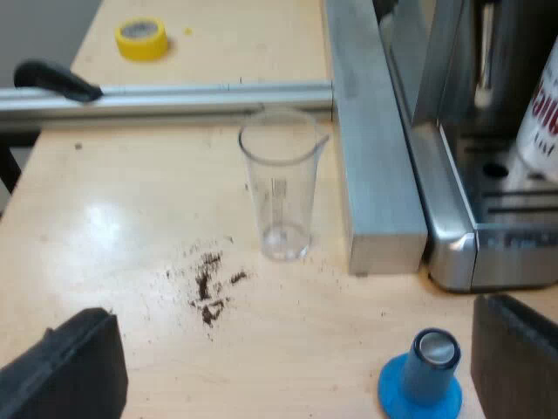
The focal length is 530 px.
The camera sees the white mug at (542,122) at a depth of 364 millimeters.
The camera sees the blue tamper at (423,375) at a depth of 285 millimeters.
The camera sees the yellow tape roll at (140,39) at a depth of 575 millimeters.
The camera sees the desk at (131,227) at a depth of 433 millimeters.
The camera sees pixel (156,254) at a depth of 414 millimeters.
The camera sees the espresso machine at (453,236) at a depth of 354 millimeters.
